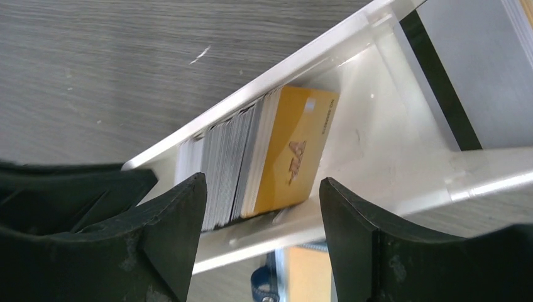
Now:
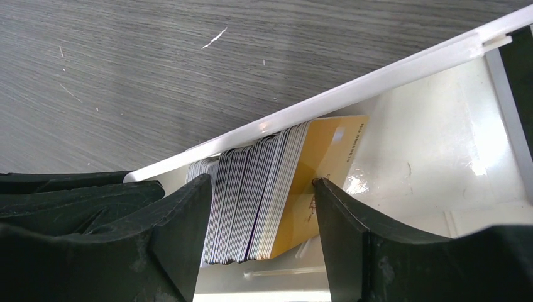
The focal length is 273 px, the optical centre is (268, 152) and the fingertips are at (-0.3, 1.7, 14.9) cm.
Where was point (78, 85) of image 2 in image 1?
[82, 102]
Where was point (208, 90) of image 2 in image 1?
[196, 98]
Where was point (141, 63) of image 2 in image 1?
[138, 79]
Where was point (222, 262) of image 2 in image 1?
[211, 228]
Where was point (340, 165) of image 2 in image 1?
[316, 136]
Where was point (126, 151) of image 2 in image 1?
[125, 158]
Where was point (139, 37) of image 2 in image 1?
[136, 57]
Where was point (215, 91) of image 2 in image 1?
[202, 99]
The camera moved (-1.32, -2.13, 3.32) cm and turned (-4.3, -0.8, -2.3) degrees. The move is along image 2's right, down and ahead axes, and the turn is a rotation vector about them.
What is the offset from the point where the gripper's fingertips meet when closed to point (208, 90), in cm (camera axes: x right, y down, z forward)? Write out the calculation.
Match in image 1: (196, 98)
Lens distortion: small
With the camera's turn undone = (196, 98) rotated by (4.3, 0.8, 2.3) degrees = (201, 74)
Shift in y = 74 - 90 = -16 px
Pixels from centre = 74 - 152 = -78 px
Depth = (focal length * move down - pixels from centre * move ahead) / shift = (273 * (-2.13) - (-78) * 3.32) / (-16) = (-581.49 - (-258.96)) / (-16) = -322.53 / (-16) = 20.2 cm
Right of the camera = (x - centre x) * depth / focal length = (208 - 268) * 20.2 / 273 = -4.4 cm
Down from the camera = (y - centre y) * depth / focal length = (90 - 152) * 20.2 / 273 = -4.6 cm
From the fingertips = (right, down, depth) - fingertips = (-4.4, -4.6, 20.2) - (-0.3, 1.7, 14.9) = (-4.1, -6.3, 5.3) cm
Between the fingers? no
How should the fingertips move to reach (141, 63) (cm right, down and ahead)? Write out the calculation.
Match in image 1: (138, 79)
Lens distortion: small
With the camera's turn undone = (138, 79) rotated by (4.3, 0.8, 2.3) degrees = (143, 52)
Shift in y = 52 - 63 = -11 px
Pixels from centre = 52 - 152 = -100 px
Depth = (focal length * move down - pixels from centre * move ahead) / shift = (273 * (-2.13) - (-100) * 3.32) / (-11) = (-581.49 - (-332)) / (-11) = -249.49 / (-11) = 22.7 cm
Right of the camera = (x - centre x) * depth / focal length = (141 - 268) * 22.7 / 273 = -10.6 cm
Down from the camera = (y - centre y) * depth / focal length = (63 - 152) * 22.7 / 273 = -7.4 cm
From the fingertips = (right, down, depth) - fingertips = (-10.6, -7.4, 22.7) - (-0.3, 1.7, 14.9) = (-10.3, -9.1, 7.8) cm
Between the fingers? no
